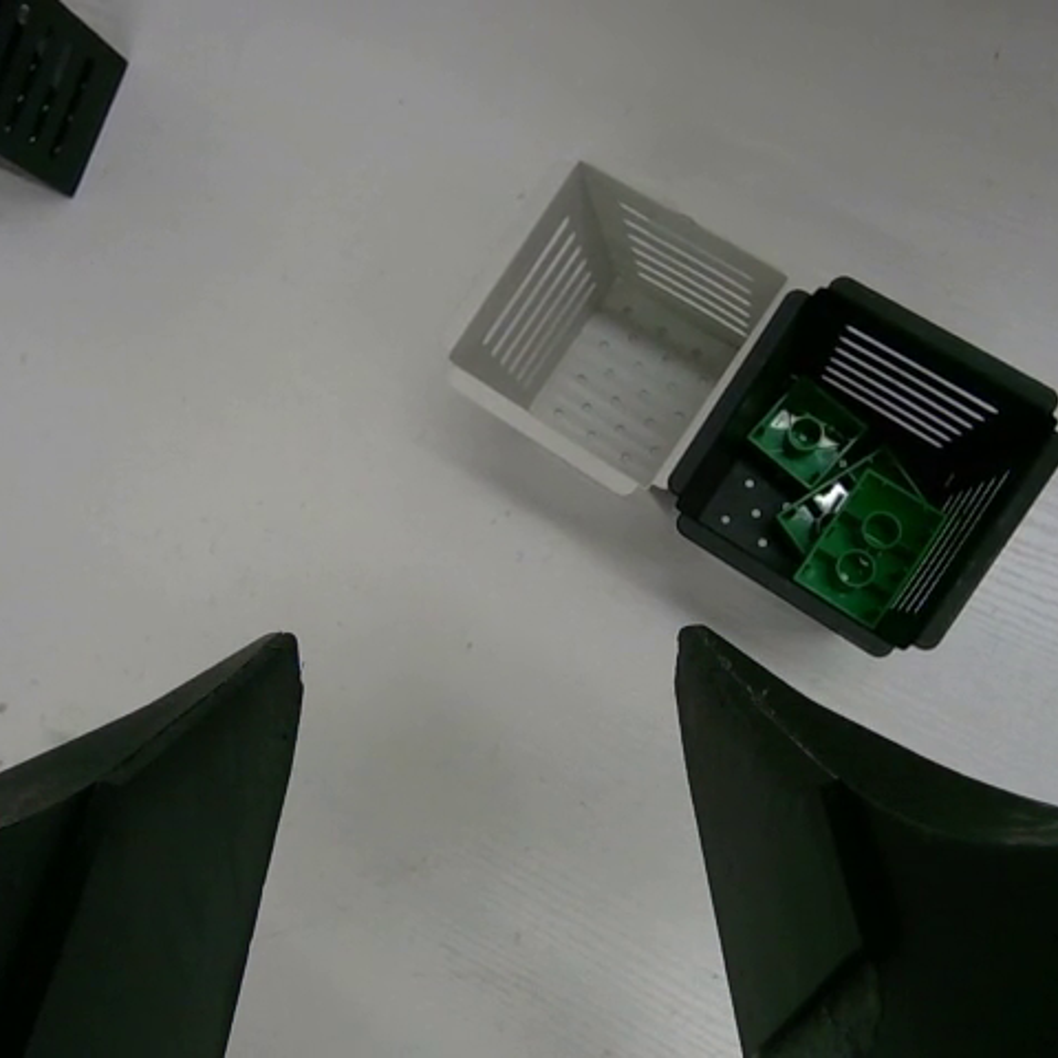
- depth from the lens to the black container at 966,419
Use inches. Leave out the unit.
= 10.5
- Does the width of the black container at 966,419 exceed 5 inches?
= No
